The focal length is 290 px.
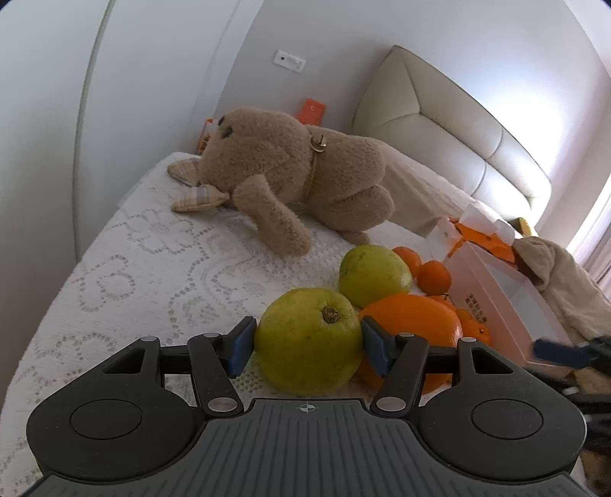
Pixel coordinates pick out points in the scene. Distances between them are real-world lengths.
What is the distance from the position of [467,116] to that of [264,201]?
165.6cm

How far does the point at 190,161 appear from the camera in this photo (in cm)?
29.0

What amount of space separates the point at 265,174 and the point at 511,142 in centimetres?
195.4

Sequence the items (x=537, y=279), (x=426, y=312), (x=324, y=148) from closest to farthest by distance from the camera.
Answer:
1. (x=426, y=312)
2. (x=324, y=148)
3. (x=537, y=279)

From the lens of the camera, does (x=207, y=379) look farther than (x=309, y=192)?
No

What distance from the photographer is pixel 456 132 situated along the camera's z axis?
1395 millimetres

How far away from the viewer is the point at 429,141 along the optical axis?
1391 mm

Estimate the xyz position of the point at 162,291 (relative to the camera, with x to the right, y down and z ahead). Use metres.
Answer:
(-0.093, 0.026, 0.167)

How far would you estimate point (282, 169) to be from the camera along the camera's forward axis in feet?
0.822

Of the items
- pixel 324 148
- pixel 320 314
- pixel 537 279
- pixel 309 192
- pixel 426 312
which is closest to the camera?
pixel 320 314

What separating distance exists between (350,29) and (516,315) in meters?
1.560

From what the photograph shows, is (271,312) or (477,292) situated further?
(477,292)

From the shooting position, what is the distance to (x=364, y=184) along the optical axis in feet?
0.960

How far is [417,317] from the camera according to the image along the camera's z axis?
0.154m

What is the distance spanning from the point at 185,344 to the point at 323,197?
20.5cm

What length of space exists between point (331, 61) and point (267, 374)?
158.5 centimetres

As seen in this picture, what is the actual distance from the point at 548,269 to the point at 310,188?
1.406 ft

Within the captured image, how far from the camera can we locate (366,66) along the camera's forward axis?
1294 mm

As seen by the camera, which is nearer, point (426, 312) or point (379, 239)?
point (426, 312)

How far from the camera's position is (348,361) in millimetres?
124

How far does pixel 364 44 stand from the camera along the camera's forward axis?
122.1cm

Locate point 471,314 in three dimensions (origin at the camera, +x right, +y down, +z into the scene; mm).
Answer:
(200, 75, 299)

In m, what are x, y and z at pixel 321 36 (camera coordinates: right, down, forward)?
(0.077, -1.138, 1.196)
